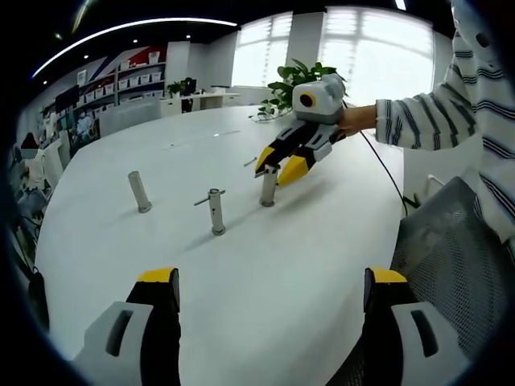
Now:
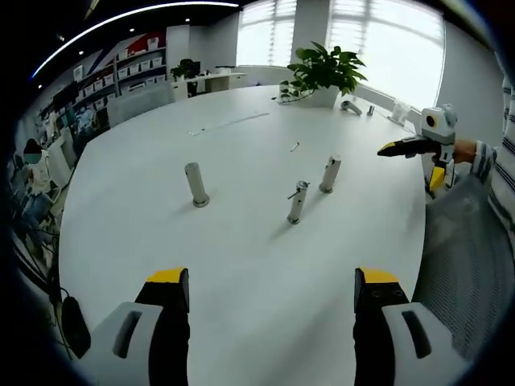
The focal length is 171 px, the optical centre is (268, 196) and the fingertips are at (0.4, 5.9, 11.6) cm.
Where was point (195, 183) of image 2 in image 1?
[138, 191]
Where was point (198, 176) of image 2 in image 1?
[139, 184]
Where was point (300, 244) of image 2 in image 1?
[217, 255]
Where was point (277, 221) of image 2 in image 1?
[201, 231]
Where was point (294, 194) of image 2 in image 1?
[204, 201]
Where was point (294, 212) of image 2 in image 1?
[215, 223]
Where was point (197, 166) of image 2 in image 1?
[138, 175]
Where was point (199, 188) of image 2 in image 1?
[141, 195]
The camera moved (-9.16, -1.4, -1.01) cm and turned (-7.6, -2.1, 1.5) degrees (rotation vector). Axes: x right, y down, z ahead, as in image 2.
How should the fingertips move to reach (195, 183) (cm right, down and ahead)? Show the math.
Same point in image 1: (138, 191)
Lens distortion: too large to triangulate
Depth ≈ 21.5 cm
Right of the camera ≈ -9.9 cm
Down from the camera ≈ -1.8 cm
From the fingertips = (right, down, depth) − fingertips = (-9.9, -1.8, 21.5) − (0.4, 5.9, 11.6) = (-10.3, -7.7, 9.9) cm
Between the fingers? no
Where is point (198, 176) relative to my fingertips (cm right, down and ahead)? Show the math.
Same point in image 1: (139, 184)
Lens distortion: too large to triangulate
Depth ≈ 21.1 cm
Right of the camera ≈ -9.4 cm
Down from the camera ≈ -2.8 cm
From the fingertips = (right, down, depth) − fingertips = (-9.4, -2.8, 21.1) − (0.4, 5.9, 11.6) = (-9.8, -8.7, 9.5) cm
Between the fingers? no
